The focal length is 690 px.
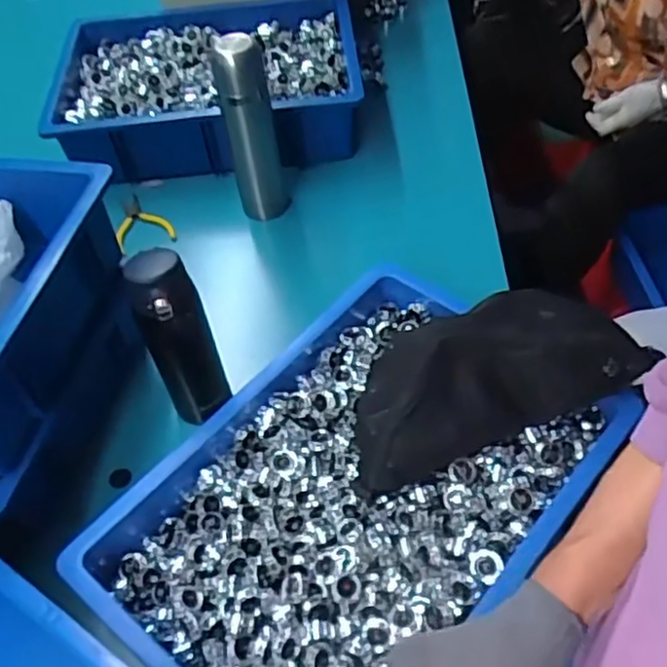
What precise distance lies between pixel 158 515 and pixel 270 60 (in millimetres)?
723

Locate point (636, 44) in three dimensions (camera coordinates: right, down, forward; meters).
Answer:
(0.493, -0.471, 1.126)

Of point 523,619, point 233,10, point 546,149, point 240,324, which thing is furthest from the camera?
point 546,149

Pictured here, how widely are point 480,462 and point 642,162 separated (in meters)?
0.771

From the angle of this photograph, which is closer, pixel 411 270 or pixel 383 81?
pixel 383 81

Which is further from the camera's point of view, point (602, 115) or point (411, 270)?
point (411, 270)

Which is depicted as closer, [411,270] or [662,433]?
[662,433]

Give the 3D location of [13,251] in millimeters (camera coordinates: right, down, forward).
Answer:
(-321, -82, 696)

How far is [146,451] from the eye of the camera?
759mm

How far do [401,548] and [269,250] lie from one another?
0.657 meters

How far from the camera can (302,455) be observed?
2.188 ft

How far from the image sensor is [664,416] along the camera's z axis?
17.11 inches

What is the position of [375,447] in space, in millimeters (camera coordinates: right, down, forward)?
(36, 98, 597)

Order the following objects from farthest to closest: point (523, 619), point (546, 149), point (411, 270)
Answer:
point (546, 149), point (411, 270), point (523, 619)

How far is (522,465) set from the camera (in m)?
0.648

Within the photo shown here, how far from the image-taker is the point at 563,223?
1.203 m

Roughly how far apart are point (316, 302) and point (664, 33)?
2.400ft

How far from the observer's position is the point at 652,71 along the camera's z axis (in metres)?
1.158

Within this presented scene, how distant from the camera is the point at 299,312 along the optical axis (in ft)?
4.309

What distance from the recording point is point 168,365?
695 millimetres

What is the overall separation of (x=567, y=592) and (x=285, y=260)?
862 millimetres

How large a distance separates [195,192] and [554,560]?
0.754m

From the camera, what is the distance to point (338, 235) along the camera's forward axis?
1.229 m
